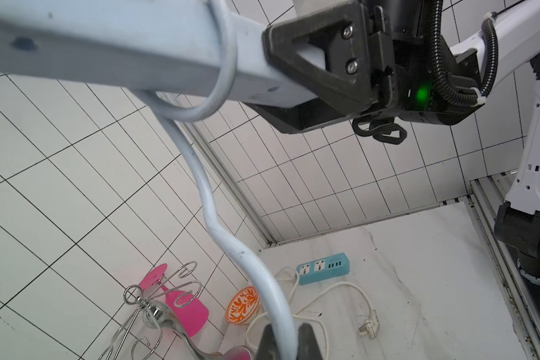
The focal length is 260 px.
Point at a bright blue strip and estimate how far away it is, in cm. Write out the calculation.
Position in the image: (322, 268)
Opposite edges: (299, 276), (349, 261)
Apparent size = √((349 - 299)² + (276 - 261)²) = 52 px
Physical size ≈ 14.1 cm
Distance = focal length × physical size / apparent size = 260 × 14.1 / 52 = 70.5 cm
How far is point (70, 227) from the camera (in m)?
0.53
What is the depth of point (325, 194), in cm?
85.2
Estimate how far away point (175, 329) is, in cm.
53.7
